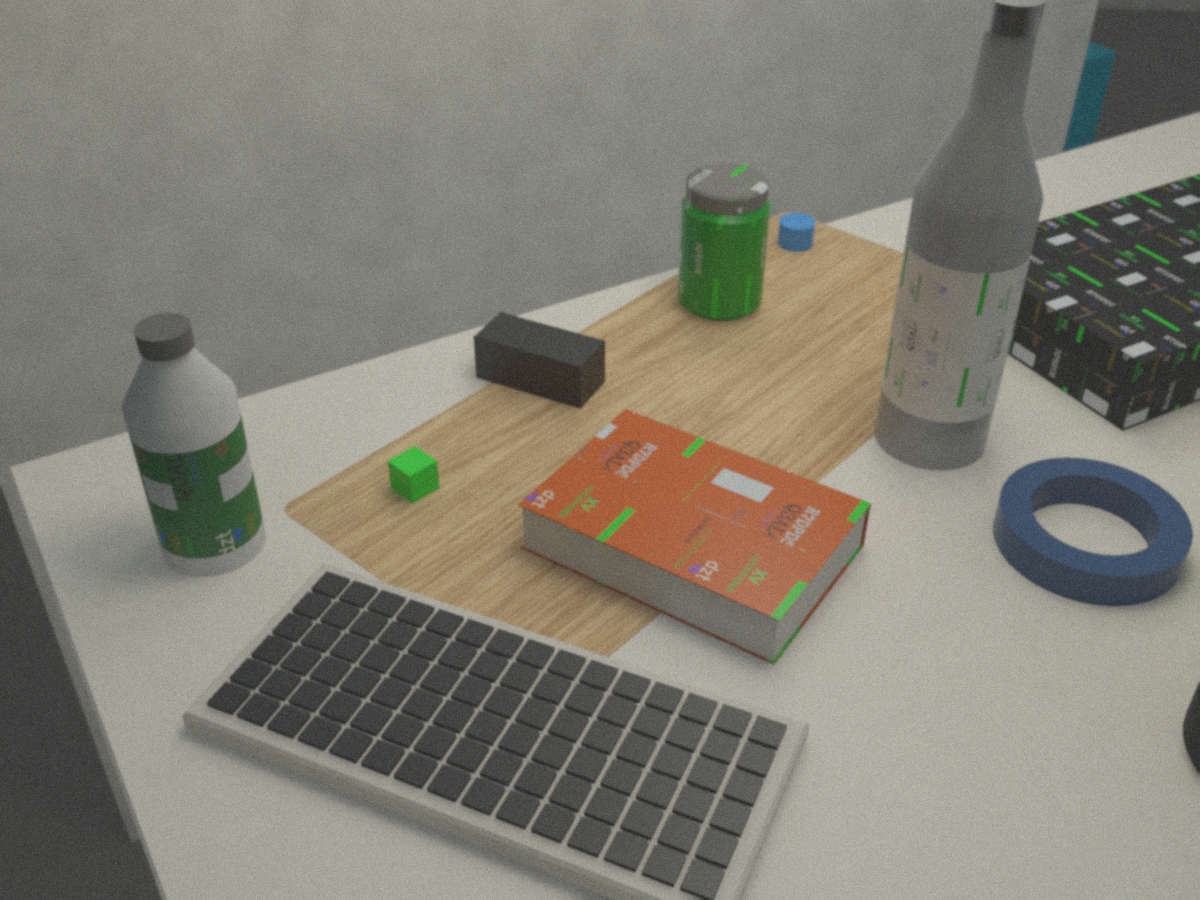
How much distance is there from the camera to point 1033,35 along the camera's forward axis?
69.4 cm

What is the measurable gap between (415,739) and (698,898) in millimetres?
166

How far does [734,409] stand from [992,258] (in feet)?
0.728

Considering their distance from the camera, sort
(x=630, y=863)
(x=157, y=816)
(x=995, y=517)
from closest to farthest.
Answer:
1. (x=630, y=863)
2. (x=157, y=816)
3. (x=995, y=517)

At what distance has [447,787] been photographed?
0.618 m

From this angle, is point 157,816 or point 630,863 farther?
point 157,816

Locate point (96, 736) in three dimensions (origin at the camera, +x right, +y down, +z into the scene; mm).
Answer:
(-567, 322, 1420)

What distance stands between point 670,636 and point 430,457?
205 millimetres

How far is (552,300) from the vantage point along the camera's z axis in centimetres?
142.8

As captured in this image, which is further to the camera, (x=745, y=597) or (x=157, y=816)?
(x=745, y=597)

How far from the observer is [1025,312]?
0.929 m

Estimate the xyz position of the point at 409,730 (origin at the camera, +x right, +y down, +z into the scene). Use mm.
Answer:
(-98, 144, 646)

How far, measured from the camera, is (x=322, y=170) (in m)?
1.198

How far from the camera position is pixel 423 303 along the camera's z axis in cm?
133.9

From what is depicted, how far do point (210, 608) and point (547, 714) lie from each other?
22.3 cm

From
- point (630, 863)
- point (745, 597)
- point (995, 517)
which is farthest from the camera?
point (995, 517)

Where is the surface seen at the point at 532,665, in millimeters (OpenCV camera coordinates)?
(-37, 117, 684)

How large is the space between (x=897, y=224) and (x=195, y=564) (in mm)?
688

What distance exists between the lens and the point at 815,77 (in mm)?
1456

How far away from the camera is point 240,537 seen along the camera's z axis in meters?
0.758

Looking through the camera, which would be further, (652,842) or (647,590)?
(647,590)

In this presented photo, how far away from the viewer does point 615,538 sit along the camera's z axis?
73.7 centimetres

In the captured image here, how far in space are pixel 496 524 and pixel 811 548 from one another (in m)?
0.201
